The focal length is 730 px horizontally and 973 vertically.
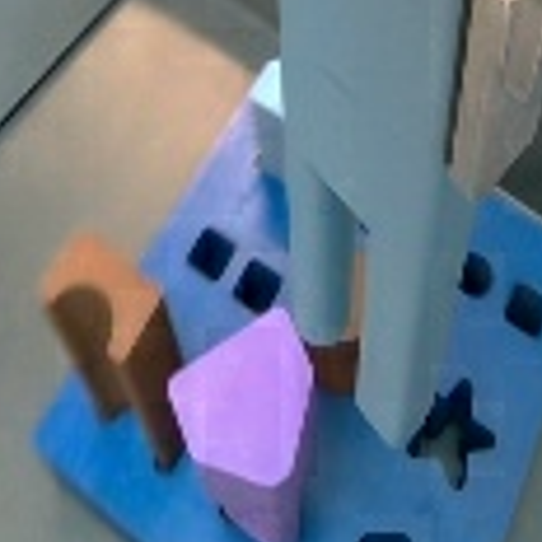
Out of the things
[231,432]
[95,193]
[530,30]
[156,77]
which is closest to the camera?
[530,30]

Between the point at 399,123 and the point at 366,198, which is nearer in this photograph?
the point at 399,123

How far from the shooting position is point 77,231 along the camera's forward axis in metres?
0.50

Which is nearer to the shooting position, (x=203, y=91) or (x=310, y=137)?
(x=310, y=137)

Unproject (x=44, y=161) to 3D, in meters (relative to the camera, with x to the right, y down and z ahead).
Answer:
(-0.159, -0.059, 0.528)

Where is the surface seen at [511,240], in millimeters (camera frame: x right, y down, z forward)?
(142, -13, 420)

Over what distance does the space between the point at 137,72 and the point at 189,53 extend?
4.0 centimetres

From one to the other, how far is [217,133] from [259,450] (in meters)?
0.28

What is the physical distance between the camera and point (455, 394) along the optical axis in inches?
15.65

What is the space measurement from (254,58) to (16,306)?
0.21 meters

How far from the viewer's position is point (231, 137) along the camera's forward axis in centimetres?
46.0

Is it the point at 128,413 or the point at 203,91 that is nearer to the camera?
the point at 128,413

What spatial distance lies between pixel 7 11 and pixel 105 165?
0.12 meters

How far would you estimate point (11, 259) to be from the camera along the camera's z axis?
1.639 feet

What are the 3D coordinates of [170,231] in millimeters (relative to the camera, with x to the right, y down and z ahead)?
(-59, -18, 439)

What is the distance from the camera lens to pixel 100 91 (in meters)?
0.55

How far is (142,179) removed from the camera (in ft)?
1.69

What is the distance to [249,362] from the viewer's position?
29.4cm

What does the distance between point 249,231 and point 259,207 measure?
13 mm

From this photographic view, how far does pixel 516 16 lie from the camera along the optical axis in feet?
0.33

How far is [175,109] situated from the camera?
0.54 meters

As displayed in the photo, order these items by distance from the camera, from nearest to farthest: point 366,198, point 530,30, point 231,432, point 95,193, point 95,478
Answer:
point 530,30, point 366,198, point 231,432, point 95,478, point 95,193

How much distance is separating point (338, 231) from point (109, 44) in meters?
0.41
